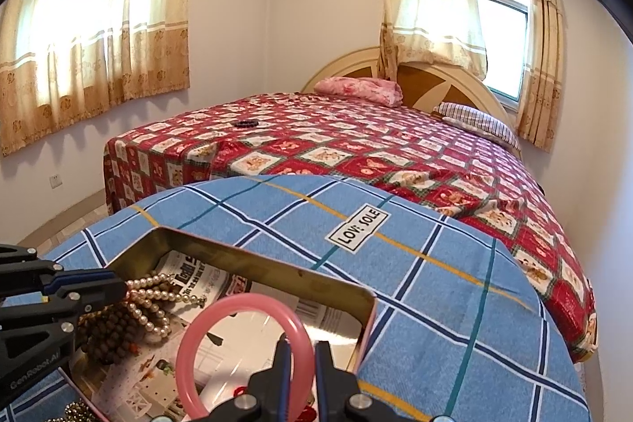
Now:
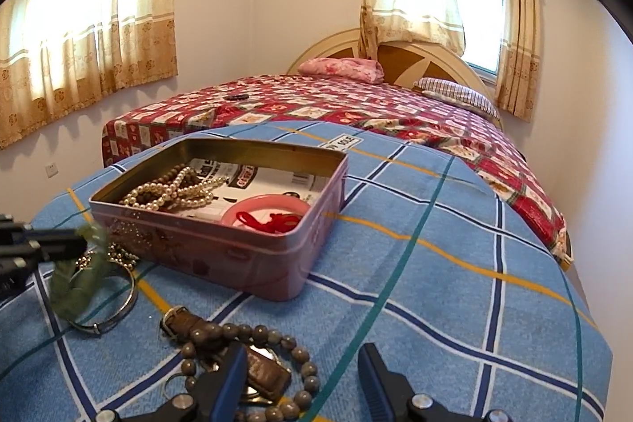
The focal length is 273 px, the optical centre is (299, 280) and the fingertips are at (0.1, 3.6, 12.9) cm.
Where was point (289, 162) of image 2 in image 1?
[294, 284]
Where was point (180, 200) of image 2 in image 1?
[151, 329]
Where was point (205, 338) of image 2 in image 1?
out of view
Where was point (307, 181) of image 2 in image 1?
[317, 313]
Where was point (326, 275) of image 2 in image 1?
out of view
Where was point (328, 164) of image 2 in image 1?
[345, 294]
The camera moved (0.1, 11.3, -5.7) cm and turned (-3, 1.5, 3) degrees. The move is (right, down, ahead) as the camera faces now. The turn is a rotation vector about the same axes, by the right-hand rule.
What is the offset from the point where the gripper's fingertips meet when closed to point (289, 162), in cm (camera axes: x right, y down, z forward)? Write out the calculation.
In image 1: (294, 284)
Lens distortion: too large to triangulate
Depth ≈ 25.7 cm
Right of the camera ≈ -1.0 cm
Down from the camera ≈ -11.9 cm
Offset = (right, down, depth) − fingertips = (-1.0, -11.9, 25.7) − (0.1, 3.6, 12.9) = (-1.1, -15.5, 12.8) cm
Would the fingertips close on that exact spot? no
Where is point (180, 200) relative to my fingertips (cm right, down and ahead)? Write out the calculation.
In image 1: (151, 329)
Lens distortion: too large to triangulate
Depth ≈ 23.4 cm
Right of the camera ≈ -11.3 cm
Down from the camera ≈ -7.6 cm
Offset = (right, down, depth) − fingertips = (-11.3, -7.6, 23.4) − (0.1, 3.6, 12.9) = (-11.4, -11.2, 10.5) cm
Would the fingertips close on that exact spot? no
